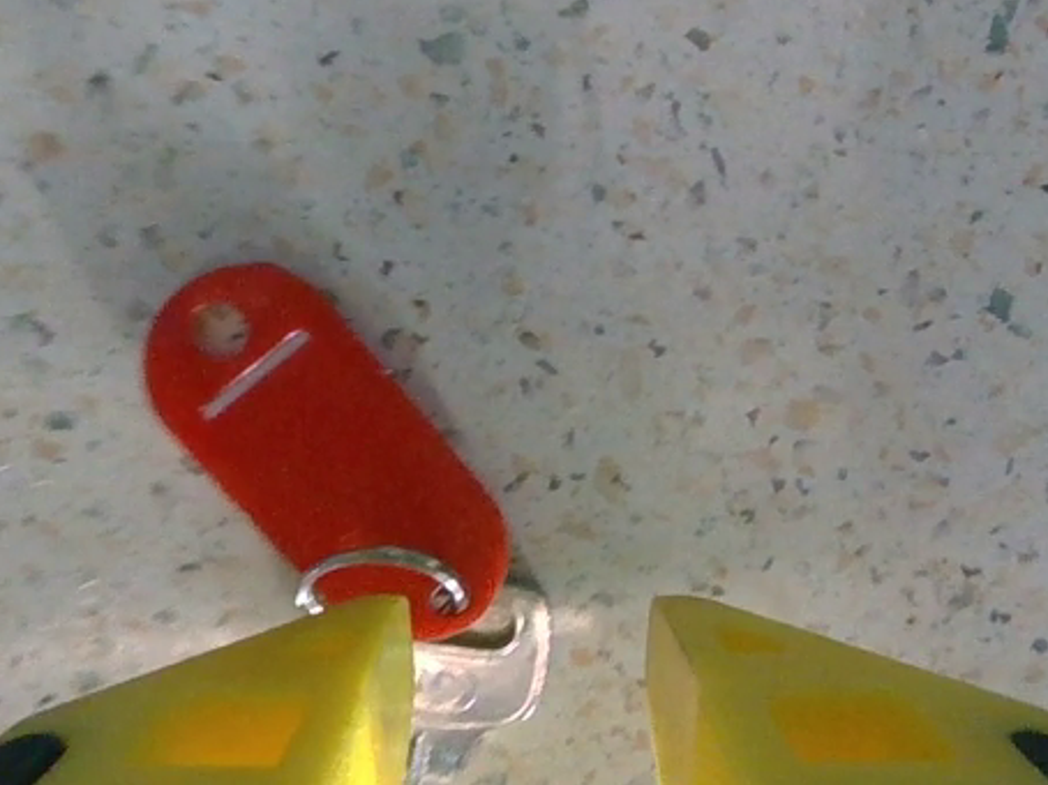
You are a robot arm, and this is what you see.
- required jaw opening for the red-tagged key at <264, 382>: 2 cm
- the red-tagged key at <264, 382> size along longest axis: 5 cm
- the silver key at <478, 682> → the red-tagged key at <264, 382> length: 5 cm
